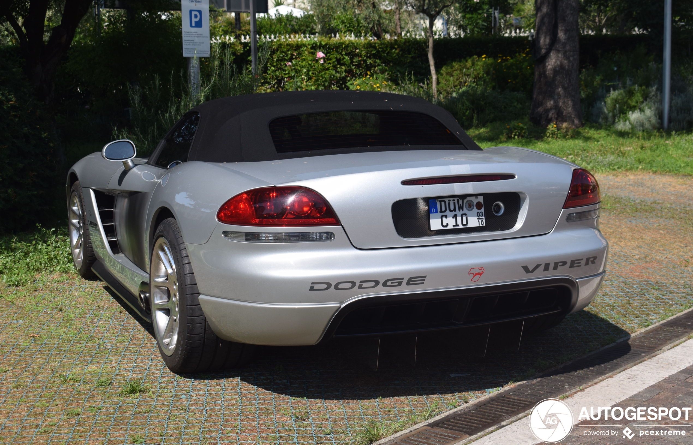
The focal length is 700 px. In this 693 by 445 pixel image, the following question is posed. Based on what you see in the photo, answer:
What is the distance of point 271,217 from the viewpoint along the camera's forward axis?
10.1ft

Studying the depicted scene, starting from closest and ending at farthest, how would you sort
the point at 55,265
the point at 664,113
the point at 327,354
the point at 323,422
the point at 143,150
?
1. the point at 323,422
2. the point at 327,354
3. the point at 55,265
4. the point at 143,150
5. the point at 664,113

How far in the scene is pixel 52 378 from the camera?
365cm

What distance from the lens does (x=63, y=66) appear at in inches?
717

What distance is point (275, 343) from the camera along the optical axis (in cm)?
320

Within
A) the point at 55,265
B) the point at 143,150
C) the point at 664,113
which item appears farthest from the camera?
the point at 664,113

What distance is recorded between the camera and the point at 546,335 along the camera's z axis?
4320 mm

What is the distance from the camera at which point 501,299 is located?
3.43 metres

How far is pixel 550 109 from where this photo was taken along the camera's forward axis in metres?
15.3

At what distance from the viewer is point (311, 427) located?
3076mm

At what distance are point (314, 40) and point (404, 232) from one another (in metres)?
19.0

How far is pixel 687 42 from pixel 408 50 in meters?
8.78

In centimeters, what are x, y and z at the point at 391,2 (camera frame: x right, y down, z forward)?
(139, -680, 2161)

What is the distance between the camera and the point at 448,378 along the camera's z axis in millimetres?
3654

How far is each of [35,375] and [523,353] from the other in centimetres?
268

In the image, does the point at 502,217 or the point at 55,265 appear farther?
the point at 55,265

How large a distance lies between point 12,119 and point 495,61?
616 inches

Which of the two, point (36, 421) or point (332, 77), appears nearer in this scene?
point (36, 421)

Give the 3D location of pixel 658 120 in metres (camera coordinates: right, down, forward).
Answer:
(6.78, -2.21, 15.20)

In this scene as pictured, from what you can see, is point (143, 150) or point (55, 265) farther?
point (143, 150)

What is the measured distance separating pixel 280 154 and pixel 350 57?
60.9 feet

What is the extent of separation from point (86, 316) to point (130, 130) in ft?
29.7

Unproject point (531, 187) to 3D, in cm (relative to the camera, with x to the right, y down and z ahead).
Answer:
(91, -17, 343)
